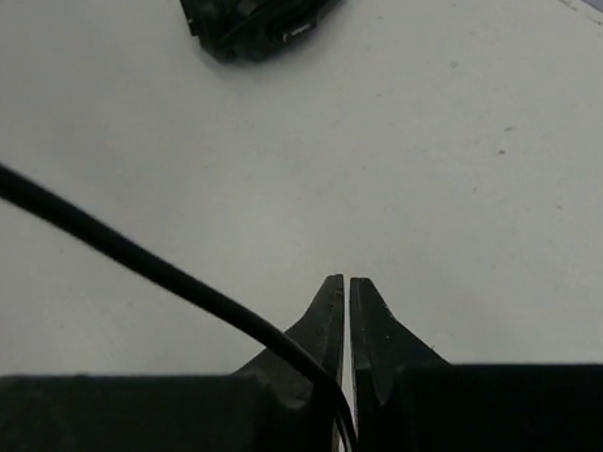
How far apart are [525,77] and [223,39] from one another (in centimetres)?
29.2

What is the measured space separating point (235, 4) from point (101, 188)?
20.8 cm

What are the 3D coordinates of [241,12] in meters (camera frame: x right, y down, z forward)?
(-0.054, -0.194, 0.467)

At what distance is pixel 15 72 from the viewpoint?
0.561m

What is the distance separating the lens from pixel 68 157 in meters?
0.509

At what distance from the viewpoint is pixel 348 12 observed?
1.772ft

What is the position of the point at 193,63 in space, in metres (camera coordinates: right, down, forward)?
(-0.110, -0.168, 0.537)

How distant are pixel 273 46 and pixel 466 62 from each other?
192 mm

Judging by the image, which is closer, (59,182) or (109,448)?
(109,448)

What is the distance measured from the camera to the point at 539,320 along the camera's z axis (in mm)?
391

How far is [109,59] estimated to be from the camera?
553 millimetres

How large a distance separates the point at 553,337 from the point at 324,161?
243 mm

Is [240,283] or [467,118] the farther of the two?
[467,118]

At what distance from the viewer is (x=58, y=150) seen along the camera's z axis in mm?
514

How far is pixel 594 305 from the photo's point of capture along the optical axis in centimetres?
38.9

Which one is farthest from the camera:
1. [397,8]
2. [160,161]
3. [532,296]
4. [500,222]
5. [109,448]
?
[397,8]

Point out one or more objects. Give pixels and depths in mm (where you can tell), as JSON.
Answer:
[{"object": "cable", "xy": [97, 232]}, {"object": "white table", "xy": [517, 151], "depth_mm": 451}]

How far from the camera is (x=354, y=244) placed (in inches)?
17.17
